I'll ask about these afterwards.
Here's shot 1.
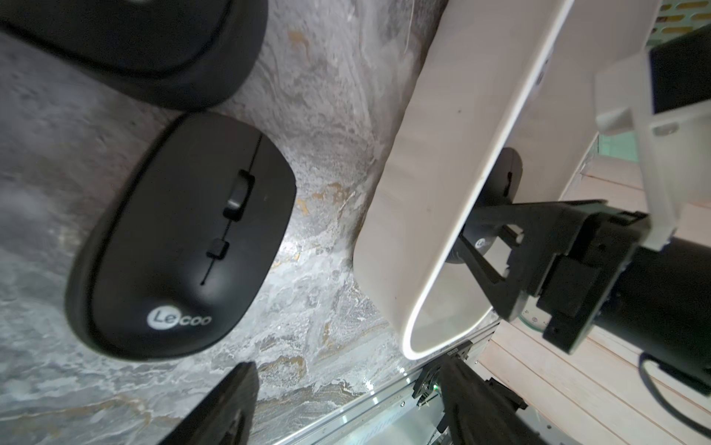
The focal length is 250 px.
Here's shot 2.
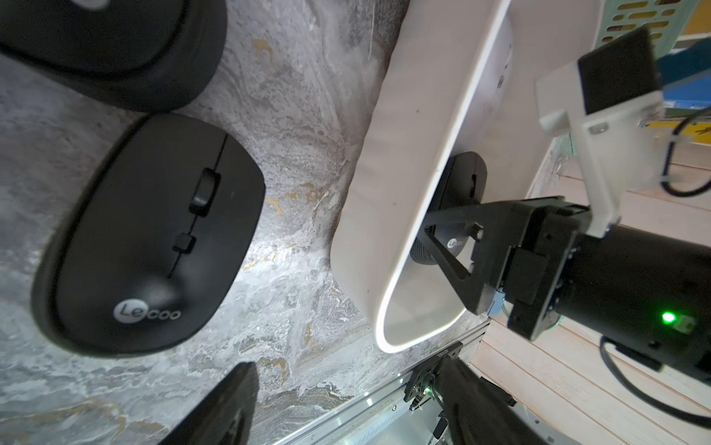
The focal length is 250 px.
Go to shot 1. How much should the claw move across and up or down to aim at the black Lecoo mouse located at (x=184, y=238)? 54 mm left, then 48 mm up
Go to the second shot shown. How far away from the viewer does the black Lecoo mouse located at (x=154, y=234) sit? 86 mm
